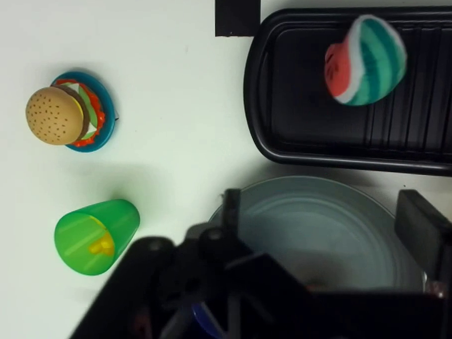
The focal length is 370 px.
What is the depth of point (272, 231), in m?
0.438
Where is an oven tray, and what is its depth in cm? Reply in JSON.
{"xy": [317, 125], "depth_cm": 40.1}
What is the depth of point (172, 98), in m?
0.434
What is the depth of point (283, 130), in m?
0.411
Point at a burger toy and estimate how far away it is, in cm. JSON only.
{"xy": [63, 114], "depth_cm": 40.2}
